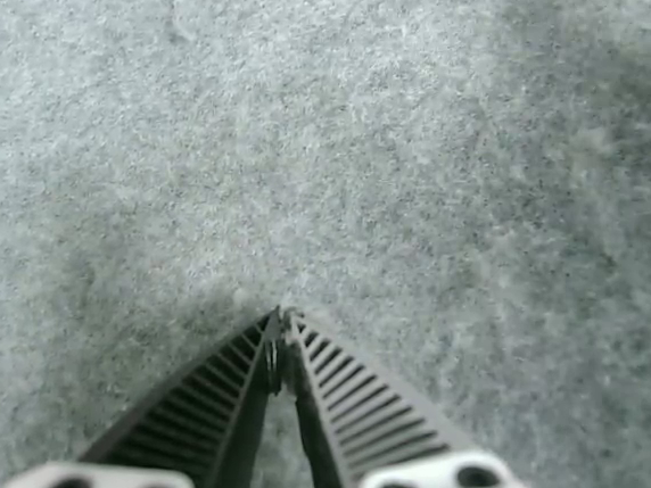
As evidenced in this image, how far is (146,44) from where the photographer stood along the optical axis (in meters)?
0.220

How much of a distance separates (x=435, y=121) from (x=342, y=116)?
0.033 meters

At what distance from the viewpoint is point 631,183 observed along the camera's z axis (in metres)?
0.156

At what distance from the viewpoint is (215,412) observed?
91 mm

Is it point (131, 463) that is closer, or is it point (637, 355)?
point (131, 463)

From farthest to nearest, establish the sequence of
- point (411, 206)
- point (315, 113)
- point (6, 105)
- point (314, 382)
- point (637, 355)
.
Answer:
point (6, 105) → point (315, 113) → point (411, 206) → point (637, 355) → point (314, 382)

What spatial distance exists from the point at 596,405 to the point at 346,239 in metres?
0.083

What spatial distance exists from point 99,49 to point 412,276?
172mm

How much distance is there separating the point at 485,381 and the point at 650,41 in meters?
0.126

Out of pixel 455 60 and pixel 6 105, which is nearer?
pixel 455 60

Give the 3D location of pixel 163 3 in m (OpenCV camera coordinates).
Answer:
(-0.072, -0.107, 0.227)

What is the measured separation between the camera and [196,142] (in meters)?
0.194

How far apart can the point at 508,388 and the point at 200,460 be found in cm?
9.3

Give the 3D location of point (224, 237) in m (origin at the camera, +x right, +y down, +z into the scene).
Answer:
(-0.035, -0.002, 0.176)

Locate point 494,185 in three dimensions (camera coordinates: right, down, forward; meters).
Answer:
(0.053, -0.018, 0.164)

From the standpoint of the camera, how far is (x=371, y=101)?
0.185 meters

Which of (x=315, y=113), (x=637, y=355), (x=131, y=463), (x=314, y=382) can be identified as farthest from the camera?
(x=315, y=113)

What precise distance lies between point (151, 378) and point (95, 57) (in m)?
0.146

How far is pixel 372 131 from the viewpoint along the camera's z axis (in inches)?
7.11

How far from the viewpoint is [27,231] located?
19.4 cm

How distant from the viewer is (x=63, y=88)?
8.63 inches

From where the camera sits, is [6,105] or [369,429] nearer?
[369,429]

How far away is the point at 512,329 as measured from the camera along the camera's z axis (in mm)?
147
